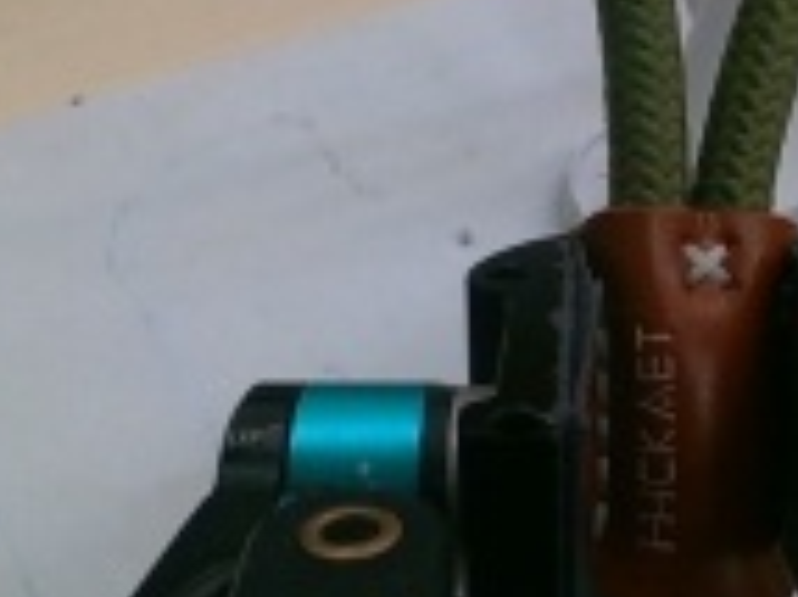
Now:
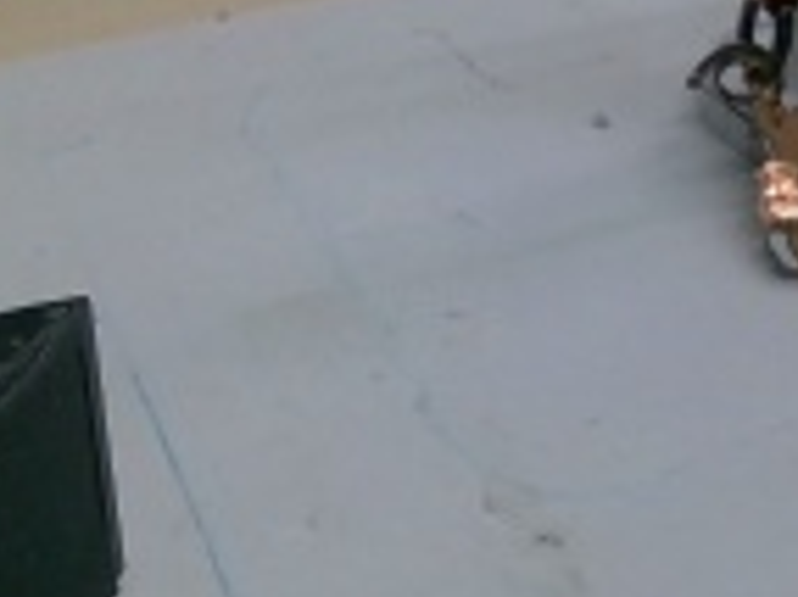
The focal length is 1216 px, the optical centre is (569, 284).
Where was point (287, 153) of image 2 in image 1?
[156, 292]
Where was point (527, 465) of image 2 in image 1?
out of view
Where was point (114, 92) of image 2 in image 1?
out of view
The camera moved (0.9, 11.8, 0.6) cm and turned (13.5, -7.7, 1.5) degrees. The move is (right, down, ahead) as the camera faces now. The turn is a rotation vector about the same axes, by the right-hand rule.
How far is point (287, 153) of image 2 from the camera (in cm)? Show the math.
Match in image 1: (156, 292)
Lens distortion: small
With the camera's turn undone = (156, 292) rotated by (-13.5, 7.7, -1.5) degrees = (326, 588)
Shift in y = 588 − 153 = 435 px
Pixels from centre = 588 − 284 = 304 px
Depth = (focal length × move down − pixels from centre × move ahead) ÷ shift = (1216 × 11.8 − 304 × 0.6) ÷ 435 = (14348.8 − 182.4) ÷ 435 = 14166.4 ÷ 435 = 32.6 cm
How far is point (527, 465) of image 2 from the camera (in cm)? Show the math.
Match in image 1: out of view, so can't triangulate
Depth ≈ 25.7 cm
